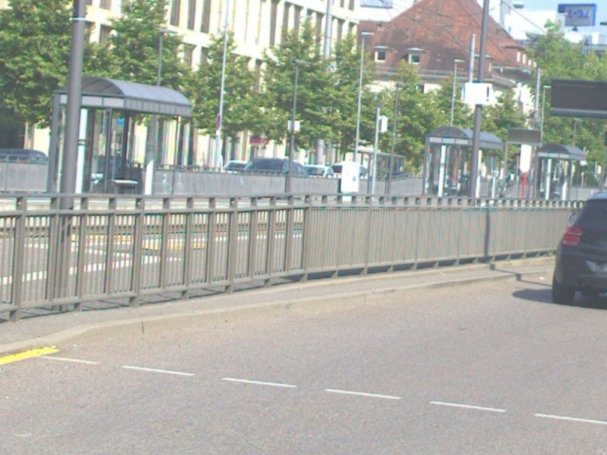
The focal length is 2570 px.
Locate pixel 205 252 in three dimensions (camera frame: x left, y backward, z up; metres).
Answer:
(0.88, -23.12, -0.22)

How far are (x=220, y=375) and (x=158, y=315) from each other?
14.6ft

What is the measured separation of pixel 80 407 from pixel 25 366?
188 centimetres

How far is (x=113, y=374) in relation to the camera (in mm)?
14603

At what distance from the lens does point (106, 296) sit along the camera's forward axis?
19.5 meters

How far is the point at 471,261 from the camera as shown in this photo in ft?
106

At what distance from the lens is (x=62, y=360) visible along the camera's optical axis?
15227 millimetres

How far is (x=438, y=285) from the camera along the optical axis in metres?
27.3

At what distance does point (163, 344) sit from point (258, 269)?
791 cm

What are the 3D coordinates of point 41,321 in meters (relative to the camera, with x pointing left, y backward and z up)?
(1.77, -17.48, -0.63)

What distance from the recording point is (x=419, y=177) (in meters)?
31.7

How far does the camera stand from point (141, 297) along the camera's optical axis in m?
19.7

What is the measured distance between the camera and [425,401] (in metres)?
14.6

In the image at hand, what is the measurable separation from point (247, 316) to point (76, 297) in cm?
182

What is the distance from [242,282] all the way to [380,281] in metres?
4.60

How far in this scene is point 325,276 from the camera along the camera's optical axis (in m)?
25.1

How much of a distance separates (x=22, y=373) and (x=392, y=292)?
11.2 metres

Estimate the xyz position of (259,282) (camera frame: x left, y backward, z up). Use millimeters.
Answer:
(395, -23007, -493)
